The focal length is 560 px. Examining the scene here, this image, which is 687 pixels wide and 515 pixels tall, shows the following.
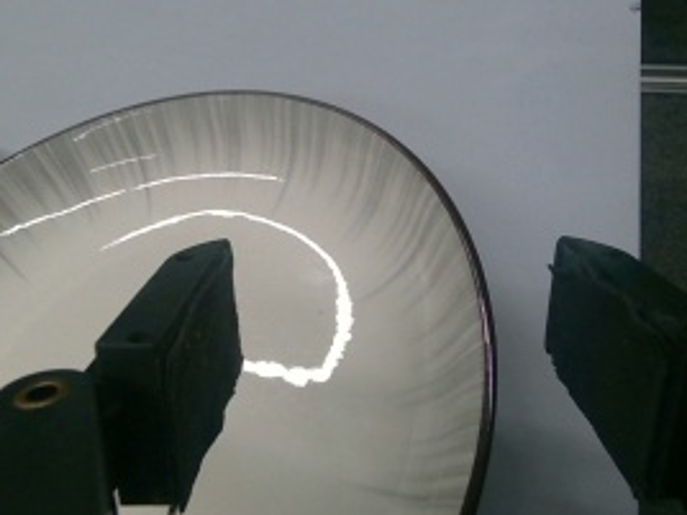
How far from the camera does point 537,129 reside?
18.1 centimetres

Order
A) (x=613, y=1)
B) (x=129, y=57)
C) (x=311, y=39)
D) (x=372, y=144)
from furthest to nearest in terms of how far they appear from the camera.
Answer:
(x=129, y=57) → (x=311, y=39) → (x=613, y=1) → (x=372, y=144)

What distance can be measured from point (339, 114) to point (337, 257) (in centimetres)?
4.0

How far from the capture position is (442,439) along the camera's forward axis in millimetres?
120

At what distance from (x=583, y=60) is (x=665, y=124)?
0.987 meters

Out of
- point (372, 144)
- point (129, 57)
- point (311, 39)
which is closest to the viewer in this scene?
point (372, 144)

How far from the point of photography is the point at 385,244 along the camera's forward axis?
0.148m

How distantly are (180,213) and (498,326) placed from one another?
10.7 cm

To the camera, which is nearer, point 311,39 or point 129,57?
point 311,39

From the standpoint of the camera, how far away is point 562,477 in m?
0.120

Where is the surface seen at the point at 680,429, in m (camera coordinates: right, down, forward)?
(0.042, 0.022, 0.070)

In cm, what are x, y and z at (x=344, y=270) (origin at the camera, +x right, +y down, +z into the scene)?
(0.0, 0.4, 15.6)

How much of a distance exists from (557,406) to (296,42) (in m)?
0.187

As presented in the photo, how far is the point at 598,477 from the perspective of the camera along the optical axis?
4.68 inches

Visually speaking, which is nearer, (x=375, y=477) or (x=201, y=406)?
(x=201, y=406)

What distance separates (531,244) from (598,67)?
0.081 metres

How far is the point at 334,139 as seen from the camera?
0.158 metres

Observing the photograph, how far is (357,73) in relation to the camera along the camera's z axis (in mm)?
220

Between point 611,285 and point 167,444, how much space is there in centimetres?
6.6

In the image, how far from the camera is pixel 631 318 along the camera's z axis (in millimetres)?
76

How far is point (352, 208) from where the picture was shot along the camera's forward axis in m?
0.157

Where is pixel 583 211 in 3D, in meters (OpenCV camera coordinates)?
(0.069, -0.013, 0.159)

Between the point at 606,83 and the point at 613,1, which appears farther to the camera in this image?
the point at 613,1
